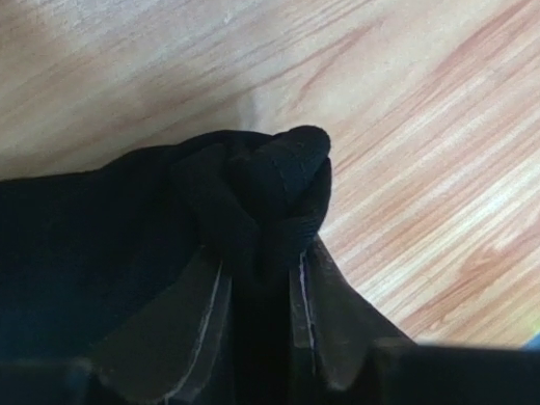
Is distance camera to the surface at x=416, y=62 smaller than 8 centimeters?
no
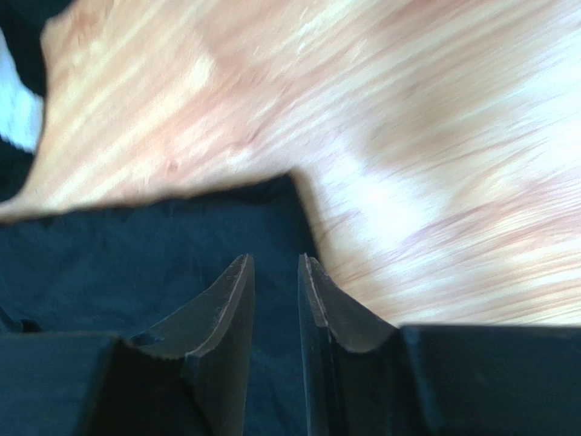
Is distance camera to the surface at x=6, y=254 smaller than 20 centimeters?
no
